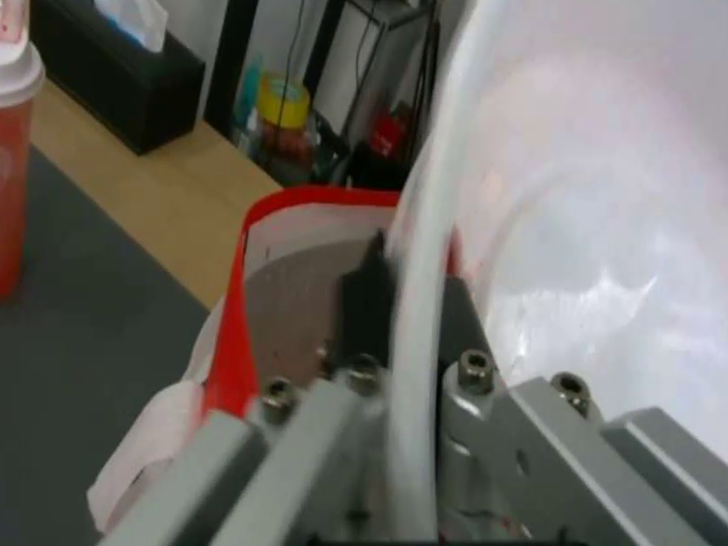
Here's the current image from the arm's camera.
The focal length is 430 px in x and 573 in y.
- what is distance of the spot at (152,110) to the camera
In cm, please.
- about 58.3 cm
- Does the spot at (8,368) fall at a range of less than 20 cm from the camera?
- no
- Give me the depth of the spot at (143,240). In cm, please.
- about 52.9 cm
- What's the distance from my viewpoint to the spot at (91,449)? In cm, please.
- about 37.4 cm
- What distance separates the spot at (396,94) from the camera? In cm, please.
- about 267.5 cm
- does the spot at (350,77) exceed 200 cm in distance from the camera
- no
